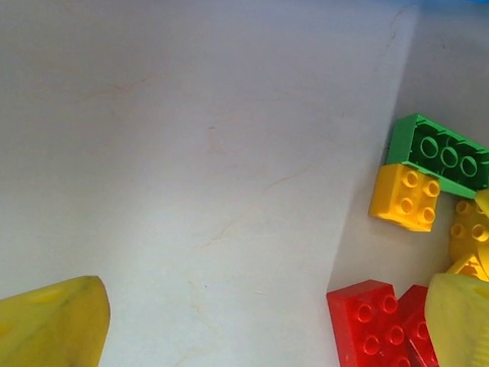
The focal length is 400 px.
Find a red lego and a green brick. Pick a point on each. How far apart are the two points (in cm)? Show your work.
Red lego: at (366, 324), depth ≈ 20.6 cm
Green brick: at (423, 145), depth ≈ 24.1 cm
Offset in the image plane ≈ 10.3 cm
Depth offset = 24.1 - 20.6 = 3.5 cm
Total distance = √(offset in the image plane² + depth offset²) = √(10.3² + 3.5²) = 10.9 cm
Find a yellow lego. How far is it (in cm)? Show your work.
Location: (405, 196)
Opposite edges: (375, 187), (434, 206)
Span in the image = √((434 - 375)² + (206 - 187)²) = 62 px
Actual span ≈ 3.5 cm
Depth = focal length · actual span / span in the image = 400 · 3.5 / 62 = 22.6 cm
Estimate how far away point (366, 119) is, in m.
0.25
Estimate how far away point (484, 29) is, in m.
0.30
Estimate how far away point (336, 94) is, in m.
0.24
